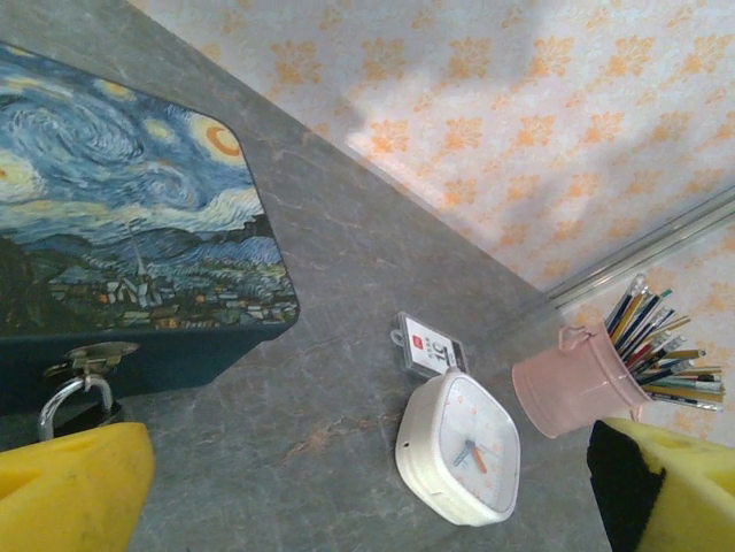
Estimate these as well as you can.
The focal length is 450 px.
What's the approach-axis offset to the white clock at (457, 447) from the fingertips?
~164 mm
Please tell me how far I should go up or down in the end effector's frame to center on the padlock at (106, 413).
down by 51 mm
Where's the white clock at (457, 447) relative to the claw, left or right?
right
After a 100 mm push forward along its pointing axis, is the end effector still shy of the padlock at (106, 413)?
no
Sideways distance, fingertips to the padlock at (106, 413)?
left by 101 mm
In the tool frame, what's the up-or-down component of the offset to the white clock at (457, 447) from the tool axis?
down by 173 mm
